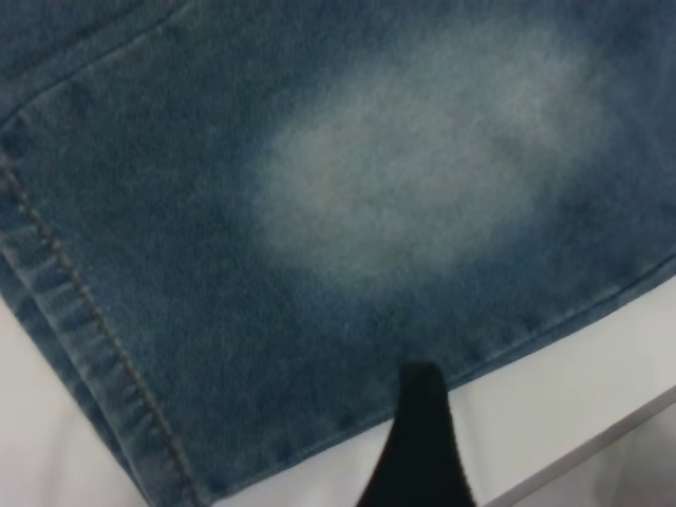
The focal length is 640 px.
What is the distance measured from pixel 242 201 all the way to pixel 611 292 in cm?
16.3

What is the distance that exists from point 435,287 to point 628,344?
0.093 m

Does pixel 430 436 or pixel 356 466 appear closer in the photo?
pixel 430 436

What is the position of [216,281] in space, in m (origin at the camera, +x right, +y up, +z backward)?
(-0.052, -0.008, -0.262)

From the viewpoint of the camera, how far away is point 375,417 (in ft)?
0.879

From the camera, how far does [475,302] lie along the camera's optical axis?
0.274 metres

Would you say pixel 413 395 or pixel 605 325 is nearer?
pixel 413 395

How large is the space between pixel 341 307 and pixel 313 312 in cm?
1.2

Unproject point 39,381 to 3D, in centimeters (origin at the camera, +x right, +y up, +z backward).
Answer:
(-12.1, -4.8, -25.9)

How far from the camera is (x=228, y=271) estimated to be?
0.861 feet

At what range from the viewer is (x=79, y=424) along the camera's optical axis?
10.22 inches

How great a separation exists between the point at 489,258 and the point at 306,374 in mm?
91

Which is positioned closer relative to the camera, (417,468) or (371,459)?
(417,468)

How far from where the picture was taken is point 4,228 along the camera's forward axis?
24.8 centimetres

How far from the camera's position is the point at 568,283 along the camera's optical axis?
0.280 meters

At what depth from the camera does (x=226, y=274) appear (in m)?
0.262

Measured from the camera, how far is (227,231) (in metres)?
0.262

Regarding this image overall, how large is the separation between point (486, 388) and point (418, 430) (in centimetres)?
19.1

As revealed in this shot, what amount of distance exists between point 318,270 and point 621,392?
145 mm

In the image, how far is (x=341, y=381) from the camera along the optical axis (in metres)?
0.268

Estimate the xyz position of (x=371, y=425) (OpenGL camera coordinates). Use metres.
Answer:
(0.011, -0.068, -0.268)
